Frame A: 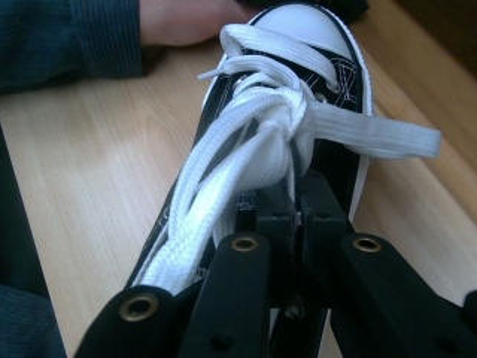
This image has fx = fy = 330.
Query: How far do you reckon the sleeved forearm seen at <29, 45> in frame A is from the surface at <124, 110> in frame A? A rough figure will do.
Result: In the real scene, the sleeved forearm seen at <29, 45> in frame A and the surface at <124, 110> in frame A are separated by 8 centimetres, point to point.
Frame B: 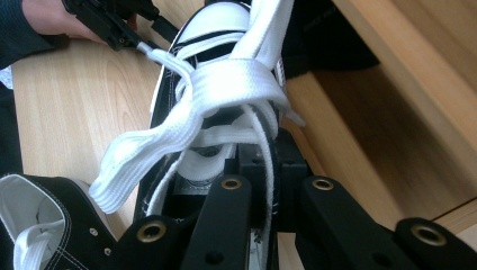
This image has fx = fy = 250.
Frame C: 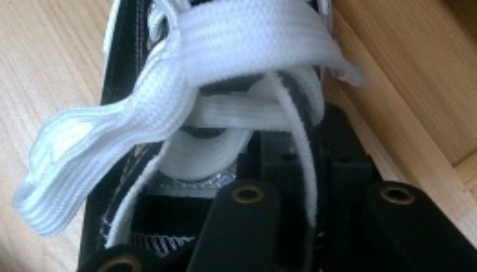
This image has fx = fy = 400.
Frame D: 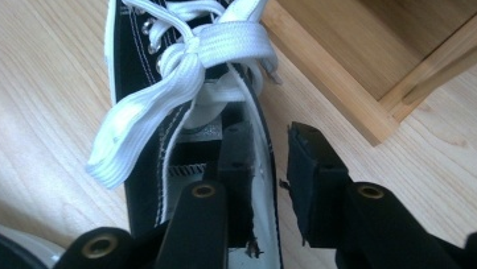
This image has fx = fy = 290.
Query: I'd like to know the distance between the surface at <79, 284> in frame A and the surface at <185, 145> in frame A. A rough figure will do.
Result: In the real scene, the surface at <79, 284> in frame A and the surface at <185, 145> in frame A are separated by 13 centimetres, point to point.
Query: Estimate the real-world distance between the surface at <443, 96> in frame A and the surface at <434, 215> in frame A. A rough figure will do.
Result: distance from the surface at <443, 96> in frame A to the surface at <434, 215> in frame A is roughly 10 centimetres
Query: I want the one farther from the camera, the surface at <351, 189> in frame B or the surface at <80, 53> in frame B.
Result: Between the surface at <351, 189> in frame B and the surface at <80, 53> in frame B, the greater distance from the camera belongs to the surface at <80, 53> in frame B.
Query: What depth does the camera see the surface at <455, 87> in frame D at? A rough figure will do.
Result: The surface at <455, 87> in frame D lies at roughly 21 centimetres from the camera.
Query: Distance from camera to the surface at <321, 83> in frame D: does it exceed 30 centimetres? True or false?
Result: False.
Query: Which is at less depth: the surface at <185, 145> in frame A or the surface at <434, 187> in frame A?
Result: Of the surface at <185, 145> in frame A and the surface at <434, 187> in frame A, the shallower in depth is the surface at <434, 187> in frame A.
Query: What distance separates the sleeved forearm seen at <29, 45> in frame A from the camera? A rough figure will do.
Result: The z-distance from the camera to the sleeved forearm seen at <29, 45> in frame A is 24 centimetres.
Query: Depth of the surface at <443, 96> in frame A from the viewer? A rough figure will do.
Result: Looking through the camera, the surface at <443, 96> in frame A is about 25 centimetres away.
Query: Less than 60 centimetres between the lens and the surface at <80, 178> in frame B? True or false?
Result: True.
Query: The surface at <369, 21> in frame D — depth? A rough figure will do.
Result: The distance from the camera to the surface at <369, 21> in frame D comes out to 22 centimetres.
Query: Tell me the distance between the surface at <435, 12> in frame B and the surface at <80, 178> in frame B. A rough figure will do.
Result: As the crow flies, the surface at <435, 12> in frame B to the surface at <80, 178> in frame B is 34 centimetres.
